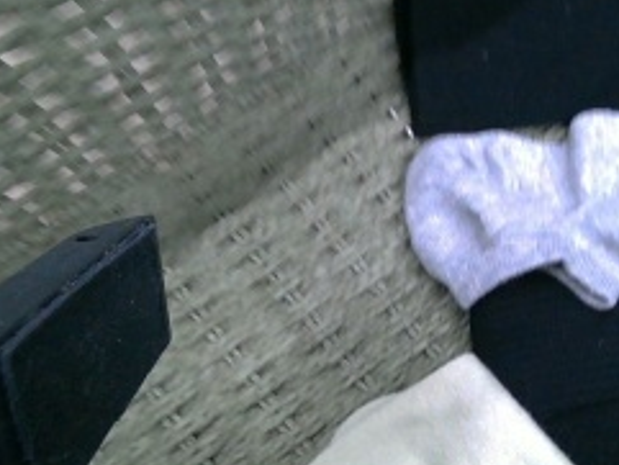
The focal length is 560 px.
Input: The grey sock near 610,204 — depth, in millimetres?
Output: 183 mm
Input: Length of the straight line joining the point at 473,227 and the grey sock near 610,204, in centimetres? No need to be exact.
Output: 5 cm
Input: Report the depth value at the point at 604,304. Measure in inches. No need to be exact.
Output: 7 in
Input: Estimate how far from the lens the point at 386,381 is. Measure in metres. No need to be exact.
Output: 0.19 m
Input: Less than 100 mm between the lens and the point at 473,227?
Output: No
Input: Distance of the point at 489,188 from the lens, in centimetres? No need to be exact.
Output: 19 cm
